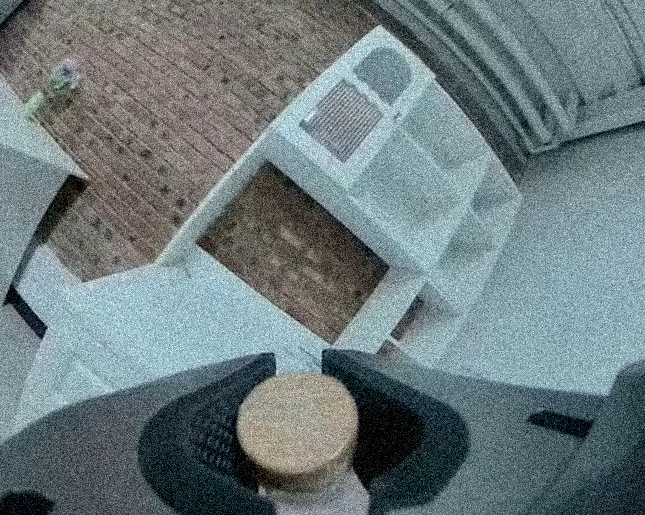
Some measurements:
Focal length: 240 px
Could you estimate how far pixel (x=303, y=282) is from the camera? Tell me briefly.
39.7 inches or so.
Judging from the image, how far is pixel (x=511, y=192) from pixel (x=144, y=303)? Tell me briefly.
About 59.7 inches.
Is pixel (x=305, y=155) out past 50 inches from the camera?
No.
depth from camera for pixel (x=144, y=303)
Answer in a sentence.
The camera is 15.2 inches from pixel (x=144, y=303).
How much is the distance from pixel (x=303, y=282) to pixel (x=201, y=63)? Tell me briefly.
Close to 43.1 inches.
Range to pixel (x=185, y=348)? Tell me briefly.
15.1 inches or so.
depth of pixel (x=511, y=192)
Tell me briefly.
Roughly 40.8 inches from the viewpoint.
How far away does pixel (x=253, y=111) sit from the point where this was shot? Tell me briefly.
About 34.6 inches from the camera.
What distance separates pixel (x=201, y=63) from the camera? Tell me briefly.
30.6 inches, roughly.
